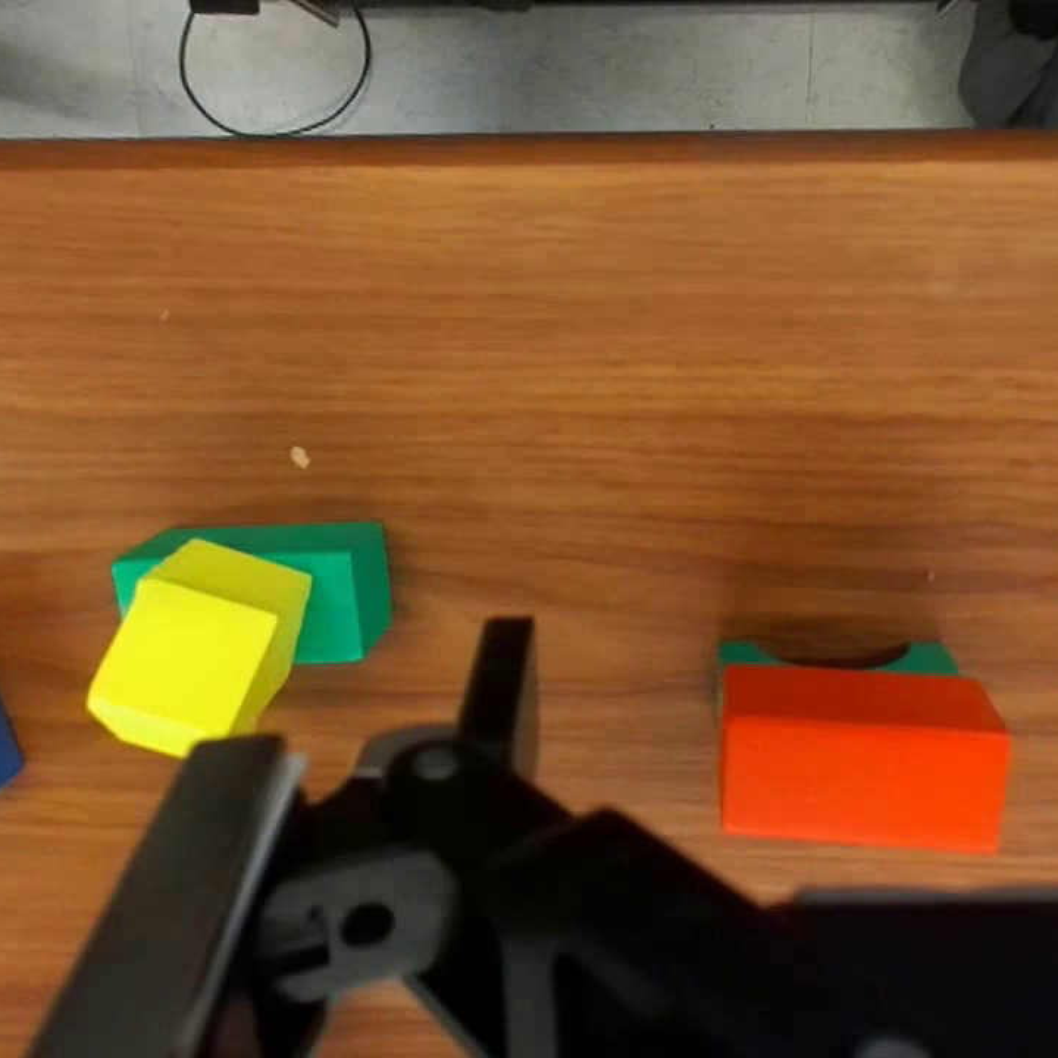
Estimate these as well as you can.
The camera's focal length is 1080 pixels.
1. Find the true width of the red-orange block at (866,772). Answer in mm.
Around 39mm, I'd say.
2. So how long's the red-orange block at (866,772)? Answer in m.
It comes to about 0.06m.
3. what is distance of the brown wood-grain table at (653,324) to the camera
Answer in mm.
273mm, roughly.
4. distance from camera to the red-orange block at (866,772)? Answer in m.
Its depth is about 0.24m.
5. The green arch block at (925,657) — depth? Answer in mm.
It's about 286mm away.
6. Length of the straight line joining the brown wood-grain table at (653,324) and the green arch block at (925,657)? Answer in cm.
About 11cm.
